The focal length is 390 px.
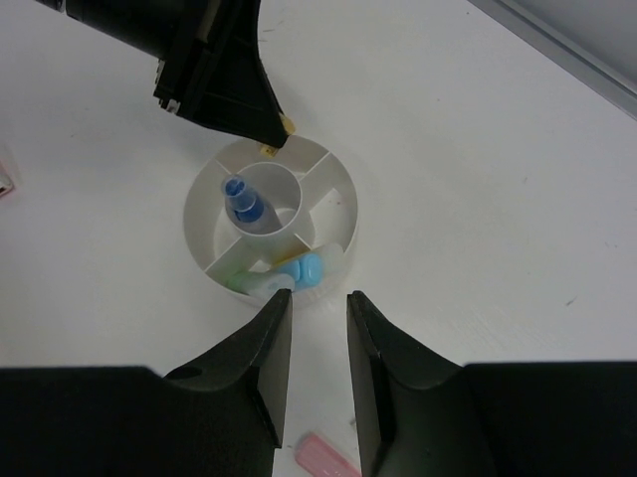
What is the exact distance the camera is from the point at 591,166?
0.409 meters

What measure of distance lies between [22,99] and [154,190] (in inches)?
9.22

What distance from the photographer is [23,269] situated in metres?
0.421

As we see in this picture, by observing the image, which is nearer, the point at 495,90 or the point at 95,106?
the point at 495,90

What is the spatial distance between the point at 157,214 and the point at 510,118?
0.405 meters

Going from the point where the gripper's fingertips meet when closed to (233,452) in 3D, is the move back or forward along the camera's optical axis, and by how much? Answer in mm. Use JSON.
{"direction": "back", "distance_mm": 89}

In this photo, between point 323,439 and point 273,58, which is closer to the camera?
point 323,439

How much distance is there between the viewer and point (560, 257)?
0.383 m

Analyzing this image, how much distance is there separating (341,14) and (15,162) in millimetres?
440

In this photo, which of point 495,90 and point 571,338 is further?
point 495,90

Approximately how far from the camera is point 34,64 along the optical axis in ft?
1.665

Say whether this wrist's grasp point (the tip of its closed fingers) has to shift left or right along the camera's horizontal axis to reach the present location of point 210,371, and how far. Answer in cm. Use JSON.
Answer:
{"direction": "left", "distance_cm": 1.9}

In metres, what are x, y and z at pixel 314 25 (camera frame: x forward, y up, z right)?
(0.494, 0.278, -0.015)

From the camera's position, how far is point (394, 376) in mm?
70

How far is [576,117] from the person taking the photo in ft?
1.403

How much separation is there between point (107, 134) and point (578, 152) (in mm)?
536

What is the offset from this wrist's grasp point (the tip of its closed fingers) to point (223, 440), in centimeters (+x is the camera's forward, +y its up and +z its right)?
(-9.3, -0.7, -1.2)

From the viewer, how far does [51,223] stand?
43.6cm

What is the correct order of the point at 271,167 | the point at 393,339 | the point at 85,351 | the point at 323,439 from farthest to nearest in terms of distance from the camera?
the point at 85,351 > the point at 323,439 > the point at 271,167 > the point at 393,339

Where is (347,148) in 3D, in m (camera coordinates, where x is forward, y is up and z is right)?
(0.437, 0.106, 0.025)

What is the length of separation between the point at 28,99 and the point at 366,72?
0.427 meters

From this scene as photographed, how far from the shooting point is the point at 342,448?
34.7 cm

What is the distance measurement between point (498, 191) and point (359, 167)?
0.148 m

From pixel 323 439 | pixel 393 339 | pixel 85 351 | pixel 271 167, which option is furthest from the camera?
pixel 85 351

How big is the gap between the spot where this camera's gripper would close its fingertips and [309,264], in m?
0.118

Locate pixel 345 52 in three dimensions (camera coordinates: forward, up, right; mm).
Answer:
(477, 235, 25)

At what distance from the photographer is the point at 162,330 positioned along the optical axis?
390mm
